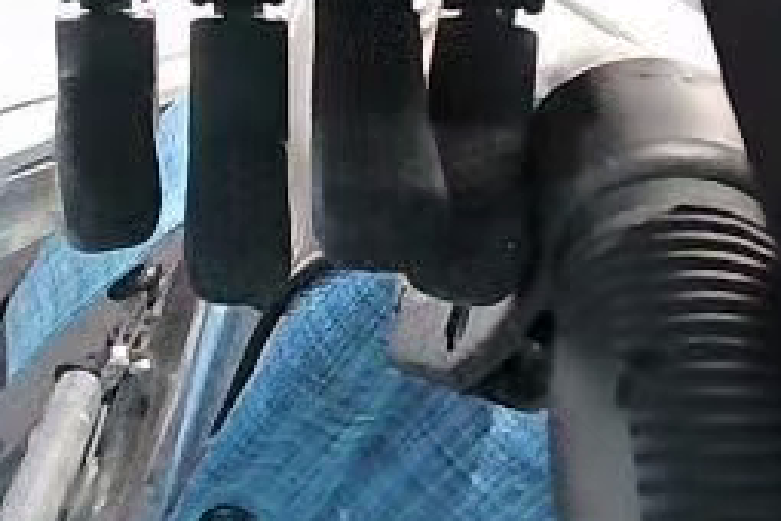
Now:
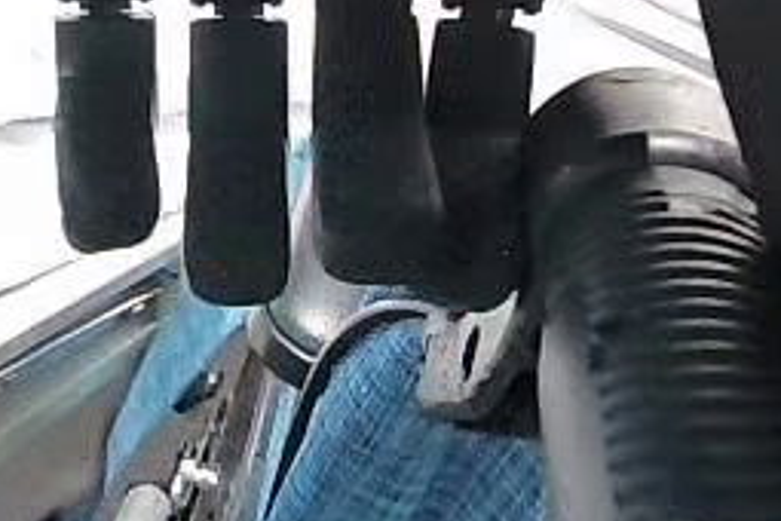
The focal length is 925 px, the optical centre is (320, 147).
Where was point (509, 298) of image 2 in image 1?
on the gripper
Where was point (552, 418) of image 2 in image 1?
on the gripper
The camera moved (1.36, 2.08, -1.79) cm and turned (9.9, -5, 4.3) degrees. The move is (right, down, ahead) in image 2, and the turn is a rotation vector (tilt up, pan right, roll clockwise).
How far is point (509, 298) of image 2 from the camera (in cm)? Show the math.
Same point in image 1: it moves with the camera, so can't triangulate
Depth ≈ 10.3 cm
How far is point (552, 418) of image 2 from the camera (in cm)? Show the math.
Same point in image 1: it moves with the camera, so can't triangulate
Depth ≈ 7.1 cm
